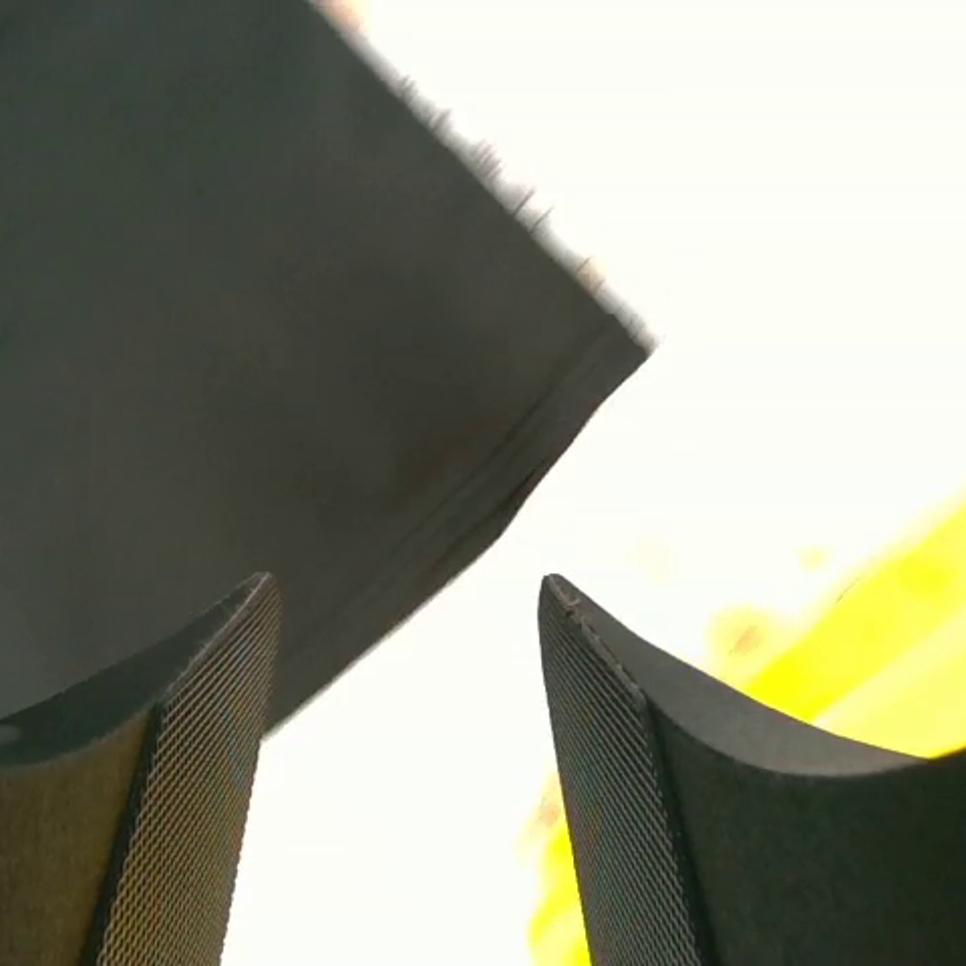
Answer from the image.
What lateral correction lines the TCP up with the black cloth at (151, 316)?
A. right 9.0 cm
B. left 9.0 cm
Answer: B
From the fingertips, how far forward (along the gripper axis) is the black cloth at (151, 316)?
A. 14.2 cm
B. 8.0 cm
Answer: A
